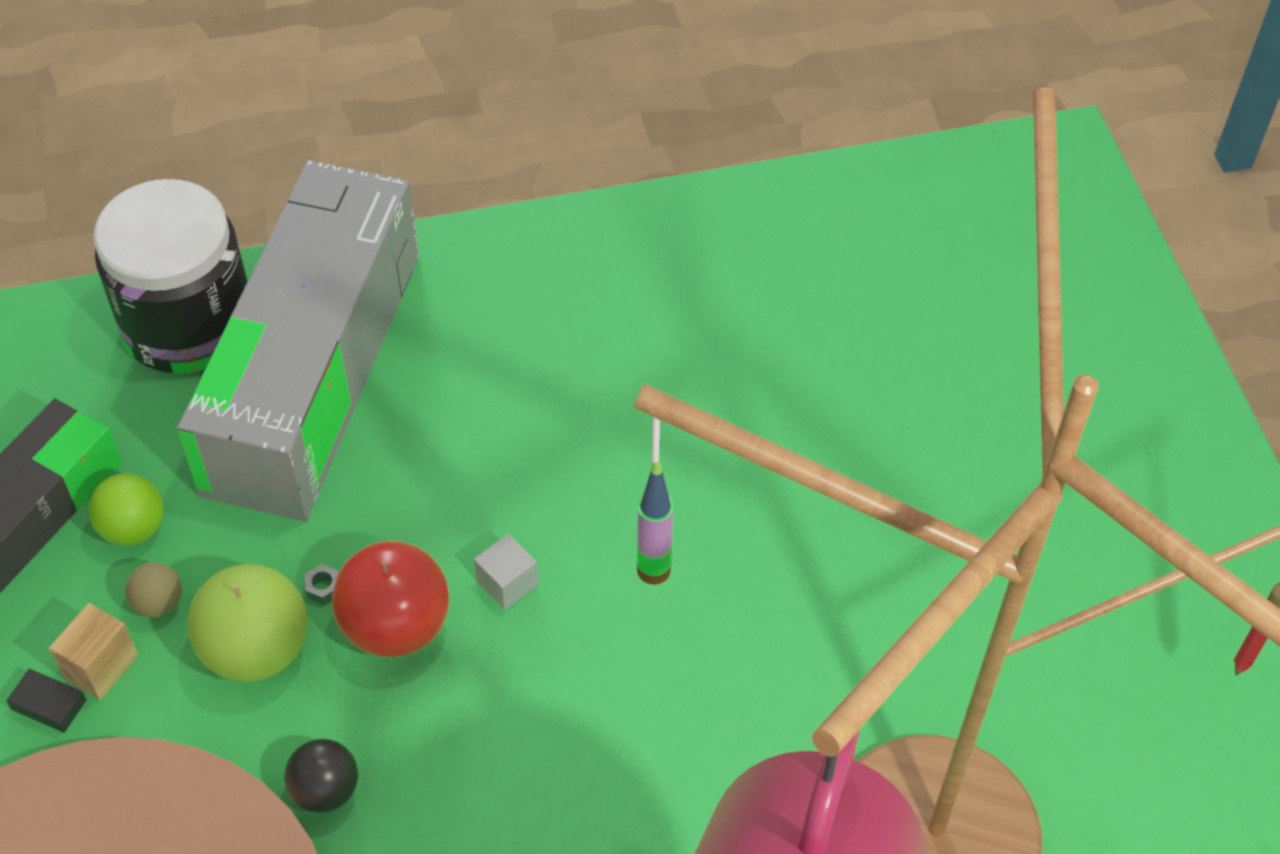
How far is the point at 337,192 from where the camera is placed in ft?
3.963

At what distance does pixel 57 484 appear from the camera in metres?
1.127

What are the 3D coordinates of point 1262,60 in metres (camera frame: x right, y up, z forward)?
(0.745, 0.439, 2.294)

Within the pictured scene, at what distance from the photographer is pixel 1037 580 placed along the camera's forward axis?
1.137 meters

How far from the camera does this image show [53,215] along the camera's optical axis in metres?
2.395

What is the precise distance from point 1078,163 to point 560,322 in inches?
15.08

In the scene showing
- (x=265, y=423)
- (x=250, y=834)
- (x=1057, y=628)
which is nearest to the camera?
(x=1057, y=628)

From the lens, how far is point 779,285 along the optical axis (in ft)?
4.150

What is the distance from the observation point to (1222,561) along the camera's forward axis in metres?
0.856

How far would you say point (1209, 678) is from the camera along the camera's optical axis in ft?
3.612

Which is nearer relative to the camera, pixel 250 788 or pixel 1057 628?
pixel 1057 628

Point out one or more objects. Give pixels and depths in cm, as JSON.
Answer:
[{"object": "block", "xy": [94, 651], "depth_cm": 106.2}, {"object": "mug", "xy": [783, 820], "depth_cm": 70.5}]

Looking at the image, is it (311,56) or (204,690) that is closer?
(204,690)

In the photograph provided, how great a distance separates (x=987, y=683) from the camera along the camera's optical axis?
2.898 feet

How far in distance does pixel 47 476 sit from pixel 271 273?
0.179 meters

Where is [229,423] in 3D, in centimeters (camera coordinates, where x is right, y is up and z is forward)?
(-23.7, 0.2, 110.6)

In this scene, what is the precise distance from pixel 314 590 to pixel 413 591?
0.083 m

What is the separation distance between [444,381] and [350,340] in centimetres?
7.8
